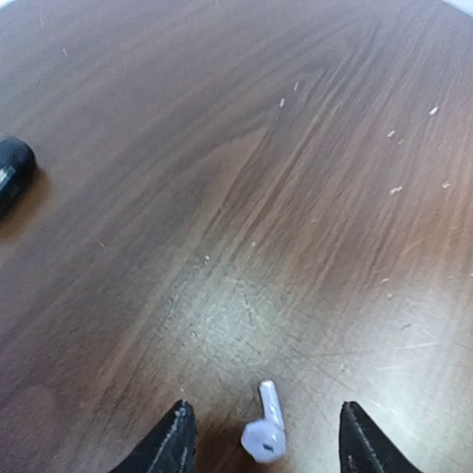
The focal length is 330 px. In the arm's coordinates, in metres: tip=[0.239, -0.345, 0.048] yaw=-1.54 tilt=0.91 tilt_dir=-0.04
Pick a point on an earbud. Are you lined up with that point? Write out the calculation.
Earbud: at (262, 436)
Spot straight below the gripper: (258, 416)
Error right in the picture: about 0.002 m
Error up in the picture: about -0.008 m
Picture right, in the arm's axes = (cos(yaw), sin(yaw)) = (cos(-1.54), sin(-1.54)) = (0.031, -1.000)
Picture up, in the arm's axes = (-sin(yaw), cos(yaw)) = (1.000, 0.031)
Move = error right * picture right + error up * picture up = 0.002 * (0.031, -1.000) + (-0.008) * (1.000, 0.031) = (-0.008, -0.002) m
New position = tip + move = (0.239, -0.345) + (-0.008, -0.002) = (0.231, -0.347) m
Distance to move = sqrt((-0.008)^2 + (-0.002)^2) = 0.008 m
Lined up (within 0.02 m)? 0.008 < 0.02, so yes
